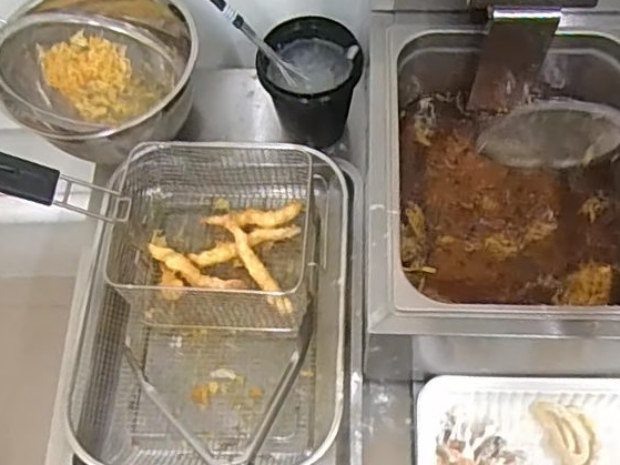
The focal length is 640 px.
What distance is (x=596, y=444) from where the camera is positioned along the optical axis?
24.52 inches

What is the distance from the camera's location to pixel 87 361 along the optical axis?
0.67 meters

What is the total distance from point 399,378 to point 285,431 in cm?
13.6

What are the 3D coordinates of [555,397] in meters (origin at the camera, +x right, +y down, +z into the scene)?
(0.248, 0.167, 0.634)

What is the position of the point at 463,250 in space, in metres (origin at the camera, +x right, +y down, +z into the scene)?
(0.158, 0.018, 0.659)

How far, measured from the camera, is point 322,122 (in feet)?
2.62

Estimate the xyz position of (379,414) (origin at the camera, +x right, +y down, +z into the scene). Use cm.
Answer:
(7.5, 19.5, 67.6)

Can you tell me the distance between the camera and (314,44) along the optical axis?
2.507ft

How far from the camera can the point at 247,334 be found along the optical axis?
2.363ft

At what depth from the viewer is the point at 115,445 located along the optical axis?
66.9 cm

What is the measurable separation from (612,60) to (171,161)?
1.593 feet

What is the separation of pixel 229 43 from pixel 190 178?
0.25 m

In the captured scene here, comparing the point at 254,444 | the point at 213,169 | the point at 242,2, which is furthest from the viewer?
the point at 242,2

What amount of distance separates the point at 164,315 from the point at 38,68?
1.063 ft

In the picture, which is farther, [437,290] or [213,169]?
[213,169]

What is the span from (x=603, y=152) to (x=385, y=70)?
8.87 inches

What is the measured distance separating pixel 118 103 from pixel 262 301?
30.0 cm

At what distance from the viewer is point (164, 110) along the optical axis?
74.8 centimetres

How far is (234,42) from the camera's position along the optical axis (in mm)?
920

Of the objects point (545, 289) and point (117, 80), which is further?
point (117, 80)

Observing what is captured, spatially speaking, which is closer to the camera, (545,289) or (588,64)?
(545,289)

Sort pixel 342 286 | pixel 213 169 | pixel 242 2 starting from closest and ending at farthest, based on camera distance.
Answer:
pixel 342 286
pixel 213 169
pixel 242 2

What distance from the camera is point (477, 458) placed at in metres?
0.63
